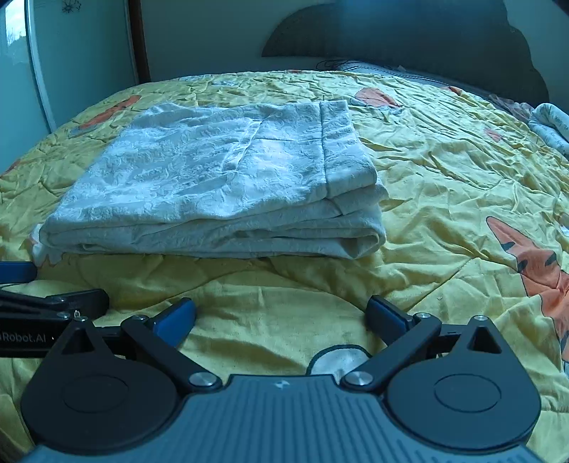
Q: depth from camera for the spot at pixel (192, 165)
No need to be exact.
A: Somewhere near 0.21 m.
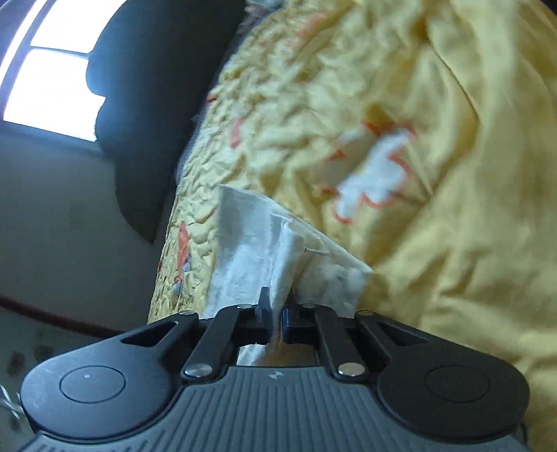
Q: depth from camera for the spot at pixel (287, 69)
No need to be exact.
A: Somewhere near 0.25 m.
